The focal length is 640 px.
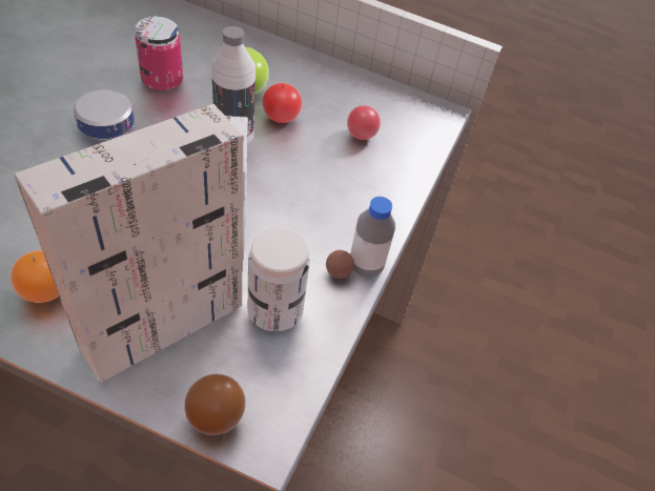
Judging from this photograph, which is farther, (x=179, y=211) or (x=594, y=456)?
(x=594, y=456)

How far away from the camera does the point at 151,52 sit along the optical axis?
3.443 feet

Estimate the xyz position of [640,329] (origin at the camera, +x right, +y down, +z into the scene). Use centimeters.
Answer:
(93.5, 25.1, 186.2)

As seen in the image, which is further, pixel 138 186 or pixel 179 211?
pixel 179 211

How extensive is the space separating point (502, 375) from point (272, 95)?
3.454 ft

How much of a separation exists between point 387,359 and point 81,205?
4.114 feet

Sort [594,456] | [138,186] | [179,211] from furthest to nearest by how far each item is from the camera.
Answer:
[594,456] → [179,211] → [138,186]

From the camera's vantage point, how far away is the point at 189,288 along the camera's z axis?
751 millimetres

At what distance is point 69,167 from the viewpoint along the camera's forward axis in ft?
1.896

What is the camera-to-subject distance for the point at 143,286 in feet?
2.277

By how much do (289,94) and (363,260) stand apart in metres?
0.335

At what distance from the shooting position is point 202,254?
0.721 metres

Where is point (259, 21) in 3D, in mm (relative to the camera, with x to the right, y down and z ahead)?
(-134, -441, 1285)

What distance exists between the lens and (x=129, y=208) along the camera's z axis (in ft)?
1.974

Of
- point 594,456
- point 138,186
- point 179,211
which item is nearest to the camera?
point 138,186

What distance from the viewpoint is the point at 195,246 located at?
70.3 cm

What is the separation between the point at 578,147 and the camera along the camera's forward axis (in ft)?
7.788

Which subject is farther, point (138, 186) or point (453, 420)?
point (453, 420)

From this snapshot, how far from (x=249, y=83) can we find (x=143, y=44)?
0.210 meters

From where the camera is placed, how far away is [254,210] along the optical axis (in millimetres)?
964

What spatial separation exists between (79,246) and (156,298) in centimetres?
14.4

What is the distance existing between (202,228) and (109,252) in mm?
101

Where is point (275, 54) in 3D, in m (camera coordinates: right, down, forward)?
(-0.096, -0.358, 1.218)
